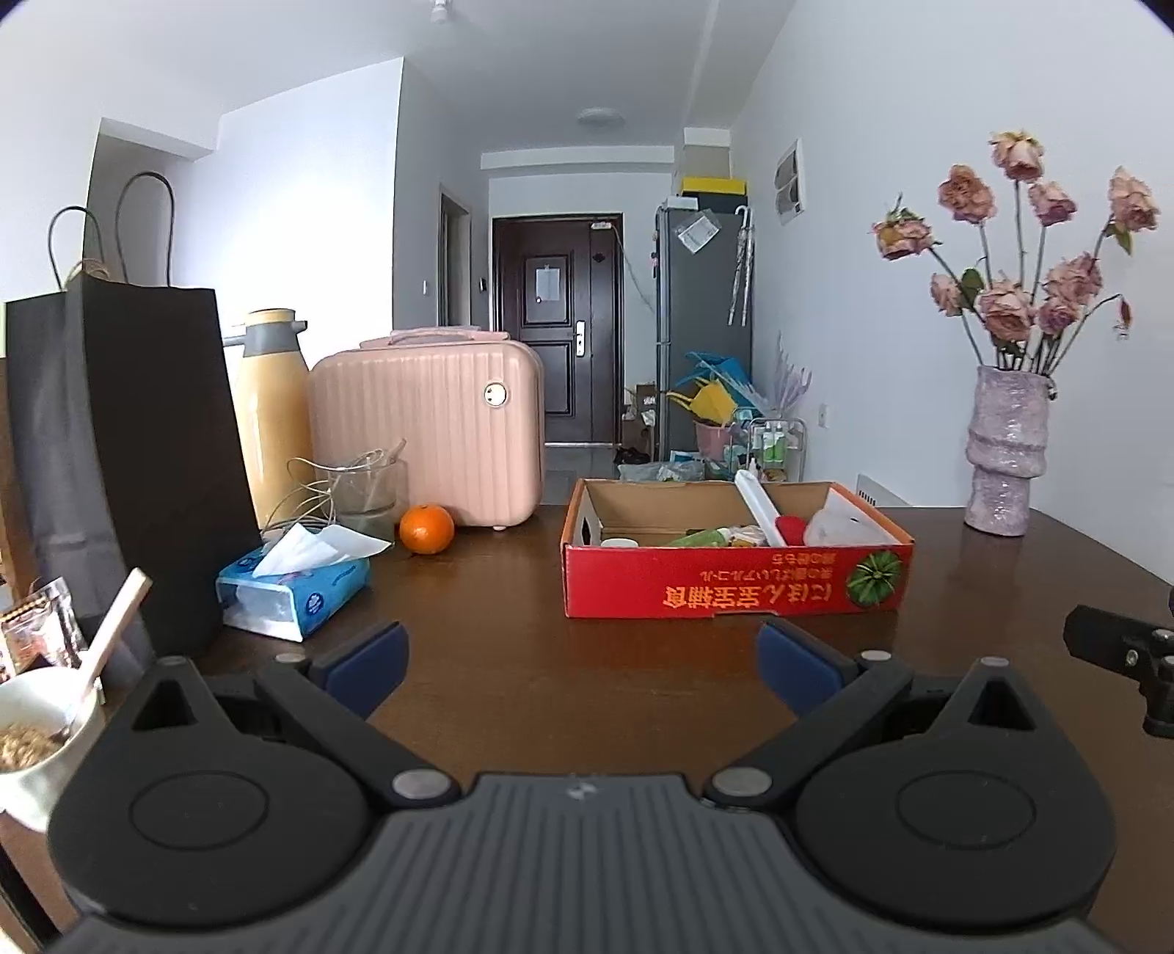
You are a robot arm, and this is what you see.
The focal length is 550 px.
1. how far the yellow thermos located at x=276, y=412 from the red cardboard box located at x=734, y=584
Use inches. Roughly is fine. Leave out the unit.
24
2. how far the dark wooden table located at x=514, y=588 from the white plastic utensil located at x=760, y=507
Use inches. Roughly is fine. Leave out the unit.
11
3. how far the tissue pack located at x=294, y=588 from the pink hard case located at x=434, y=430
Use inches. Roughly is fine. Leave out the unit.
11
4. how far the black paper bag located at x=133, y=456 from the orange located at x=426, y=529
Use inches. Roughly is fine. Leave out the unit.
14
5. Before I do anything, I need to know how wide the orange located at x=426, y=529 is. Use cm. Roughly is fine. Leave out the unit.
7
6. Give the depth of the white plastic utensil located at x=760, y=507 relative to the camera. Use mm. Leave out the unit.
592
